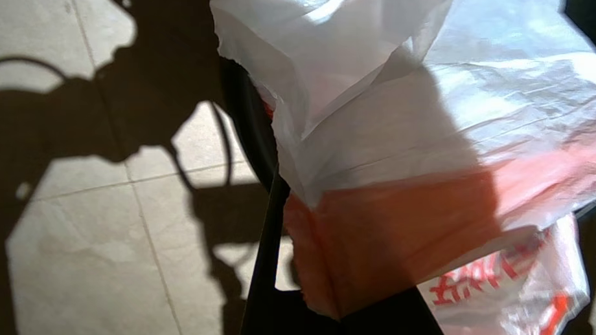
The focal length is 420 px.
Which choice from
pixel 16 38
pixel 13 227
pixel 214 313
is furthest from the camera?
pixel 214 313

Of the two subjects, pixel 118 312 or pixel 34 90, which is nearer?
pixel 34 90

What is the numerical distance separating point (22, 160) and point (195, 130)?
0.194 meters

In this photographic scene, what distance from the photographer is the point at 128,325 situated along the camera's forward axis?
55.5cm

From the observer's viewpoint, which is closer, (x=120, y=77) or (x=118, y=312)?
(x=120, y=77)

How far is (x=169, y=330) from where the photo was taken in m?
0.570

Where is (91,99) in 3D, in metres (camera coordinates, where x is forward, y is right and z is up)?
(0.442, -0.223, 0.073)

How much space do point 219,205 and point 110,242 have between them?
0.142 meters

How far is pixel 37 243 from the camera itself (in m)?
0.488

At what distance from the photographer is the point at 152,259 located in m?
0.526

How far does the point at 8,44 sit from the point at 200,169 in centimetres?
23.2

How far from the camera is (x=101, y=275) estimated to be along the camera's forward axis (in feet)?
1.705

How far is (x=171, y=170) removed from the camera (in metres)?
0.487

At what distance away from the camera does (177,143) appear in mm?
477

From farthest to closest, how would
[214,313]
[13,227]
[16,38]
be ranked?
[214,313], [13,227], [16,38]

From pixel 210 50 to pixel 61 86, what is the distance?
16.1 cm

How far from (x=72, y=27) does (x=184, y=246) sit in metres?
0.280

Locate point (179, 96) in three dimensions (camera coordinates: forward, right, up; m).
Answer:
(0.458, -0.131, 0.078)

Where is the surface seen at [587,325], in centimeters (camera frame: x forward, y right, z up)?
(71.3, 47.8, -26.3)

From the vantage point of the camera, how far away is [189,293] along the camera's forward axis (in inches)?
21.81

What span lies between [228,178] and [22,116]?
0.760 feet

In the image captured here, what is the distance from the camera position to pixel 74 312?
53.3 centimetres

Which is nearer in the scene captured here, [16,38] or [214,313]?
[16,38]
